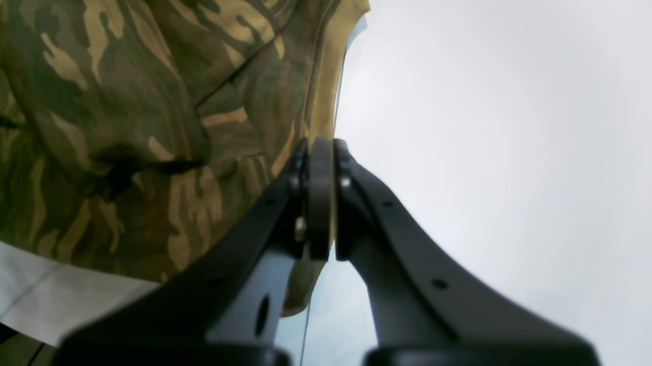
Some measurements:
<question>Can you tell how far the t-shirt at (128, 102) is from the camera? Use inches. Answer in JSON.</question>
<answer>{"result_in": 7.1}</answer>
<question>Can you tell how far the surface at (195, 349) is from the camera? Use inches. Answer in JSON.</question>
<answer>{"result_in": 1.5}</answer>
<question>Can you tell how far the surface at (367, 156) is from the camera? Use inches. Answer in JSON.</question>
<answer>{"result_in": 8.8}</answer>
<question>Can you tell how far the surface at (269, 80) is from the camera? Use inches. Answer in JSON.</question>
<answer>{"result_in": 8.2}</answer>
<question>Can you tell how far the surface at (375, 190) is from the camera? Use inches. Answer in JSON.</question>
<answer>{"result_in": 3.5}</answer>
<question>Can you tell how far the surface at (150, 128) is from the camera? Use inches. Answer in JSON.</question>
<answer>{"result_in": 7.3}</answer>
